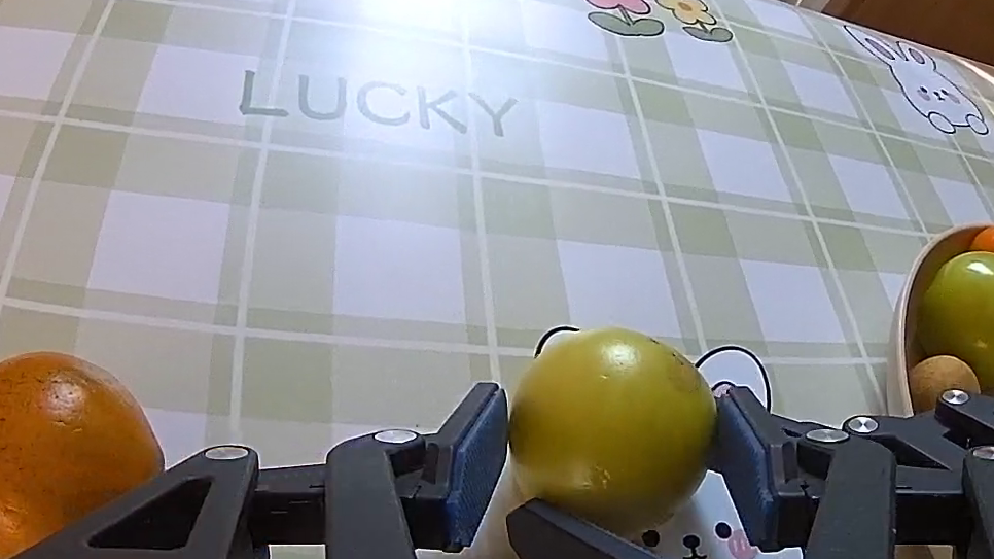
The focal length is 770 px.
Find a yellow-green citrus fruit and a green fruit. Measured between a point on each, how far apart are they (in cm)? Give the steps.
Yellow-green citrus fruit: pixel (611, 427), depth ≈ 13.2 cm
Green fruit: pixel (985, 319), depth ≈ 22.5 cm
Offset in the image plane ≈ 12.1 cm
Depth offset = 22.5 − 13.2 = 9.3 cm
Straight-line distance = √(offset in the image plane² + depth offset²) = √(12.1² + 9.3²) = 15.3 cm
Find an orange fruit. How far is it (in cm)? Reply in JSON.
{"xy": [50, 450], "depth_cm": 10.0}
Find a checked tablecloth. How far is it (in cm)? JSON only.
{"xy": [378, 185], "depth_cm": 21.0}
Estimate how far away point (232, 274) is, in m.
0.174
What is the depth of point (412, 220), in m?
0.207
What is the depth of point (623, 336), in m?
0.146
